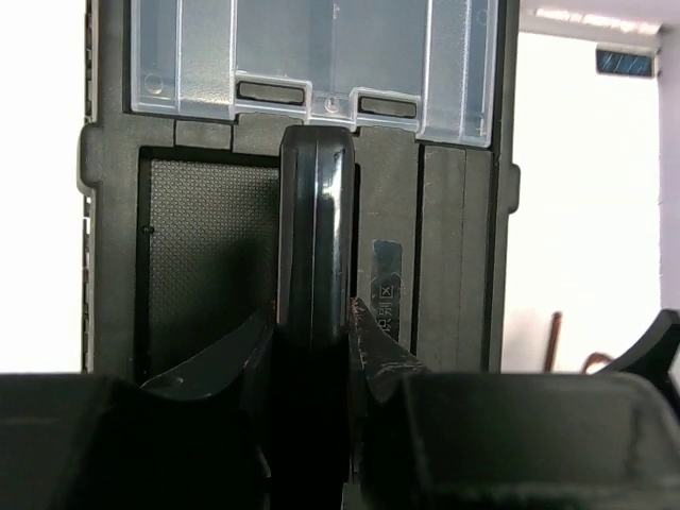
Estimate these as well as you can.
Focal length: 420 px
| camera range to pixel [498, 387] (inches) | 1.3 |
| pixel [40, 61] depth estimate (inches) | 12.0 |
| pixel [402, 20] depth estimate (inches) | 6.4 |
| depth order pixel [302, 189] vs pixel [423, 204] - farther | pixel [423, 204] |
| pixel [363, 28] camera distance (inches) | 6.3 |
